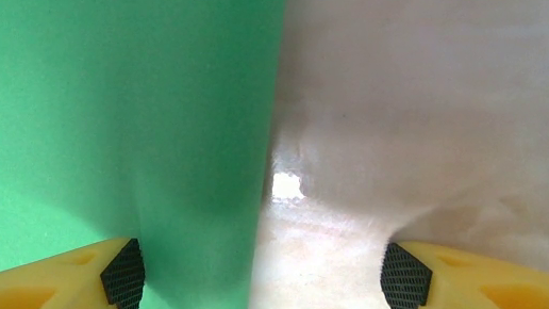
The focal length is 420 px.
Query: How far am I from the green sheet seen at (101, 49), measured at the fingertips? Answer in a sentence.
Result: The distance from the fingertips to the green sheet seen at (101, 49) is 2.3 inches.
